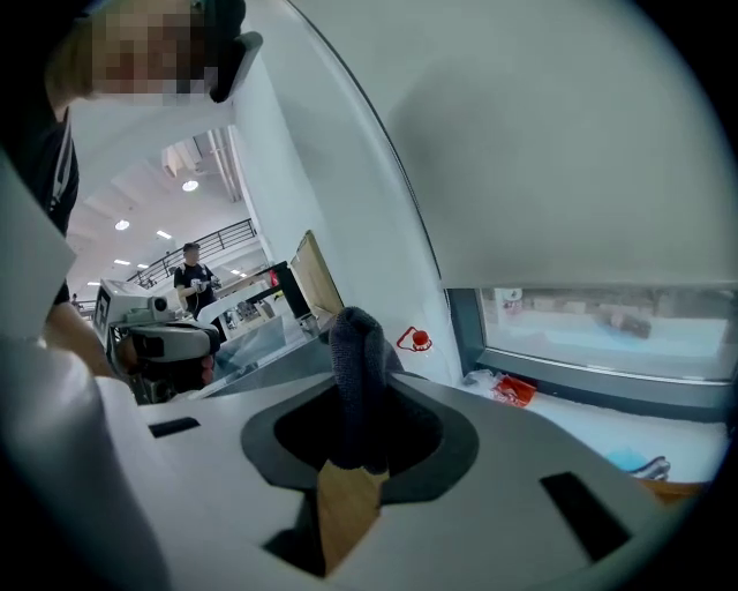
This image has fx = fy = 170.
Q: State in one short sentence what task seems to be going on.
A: Someone seems to be using a gripper to handle a dark grey piece of fabric.
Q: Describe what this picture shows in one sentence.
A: A fisheye wrist view shows a grey gripper housing in a bright white indoor space, with a person close by on the left, another person standing in the background, and a window with a lowered blind on the right.
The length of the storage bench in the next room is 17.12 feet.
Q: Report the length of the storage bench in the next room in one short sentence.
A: The storage bench in the next room is 17.12 feet long.
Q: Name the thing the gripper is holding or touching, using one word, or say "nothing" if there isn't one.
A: Cloth
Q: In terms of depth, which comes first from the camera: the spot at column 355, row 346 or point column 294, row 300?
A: The spot at column 355, row 346.
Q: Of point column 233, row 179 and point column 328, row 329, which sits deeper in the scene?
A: Point column 233, row 179.
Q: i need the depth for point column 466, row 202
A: About 27.9 cm.
